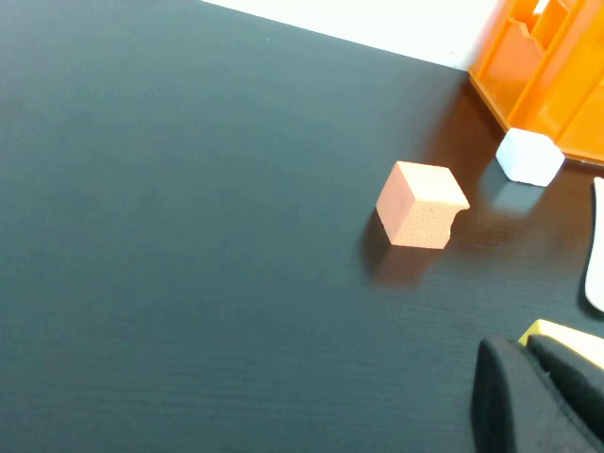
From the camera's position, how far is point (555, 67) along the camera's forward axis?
1.530 ft

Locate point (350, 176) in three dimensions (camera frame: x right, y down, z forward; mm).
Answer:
(36, -40, 397)

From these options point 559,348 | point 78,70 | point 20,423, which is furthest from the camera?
point 78,70

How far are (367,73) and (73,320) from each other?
38.3 centimetres

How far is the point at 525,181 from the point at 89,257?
0.34 meters

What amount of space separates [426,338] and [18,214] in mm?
217

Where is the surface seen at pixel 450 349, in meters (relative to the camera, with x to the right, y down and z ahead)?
(0.079, 0.060, 0.297)

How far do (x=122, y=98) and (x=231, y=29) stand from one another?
0.18 metres

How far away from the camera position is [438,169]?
36.6 cm

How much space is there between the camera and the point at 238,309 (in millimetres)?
280

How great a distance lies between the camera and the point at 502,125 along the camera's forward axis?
1.720ft

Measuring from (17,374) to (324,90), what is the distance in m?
0.34

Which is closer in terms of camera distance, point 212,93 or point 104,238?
point 104,238

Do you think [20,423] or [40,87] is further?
[40,87]

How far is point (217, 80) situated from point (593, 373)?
40.0cm

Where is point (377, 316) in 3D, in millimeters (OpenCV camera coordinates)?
(42, 44, 301)

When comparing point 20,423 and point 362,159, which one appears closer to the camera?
point 20,423

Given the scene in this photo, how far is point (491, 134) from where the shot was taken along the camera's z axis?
50.9 cm

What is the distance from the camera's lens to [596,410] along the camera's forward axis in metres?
0.09

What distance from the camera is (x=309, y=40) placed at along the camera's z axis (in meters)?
0.56

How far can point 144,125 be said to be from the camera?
0.38 m

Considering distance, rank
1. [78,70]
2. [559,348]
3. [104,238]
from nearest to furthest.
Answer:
[559,348], [104,238], [78,70]

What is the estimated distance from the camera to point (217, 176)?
0.36 m
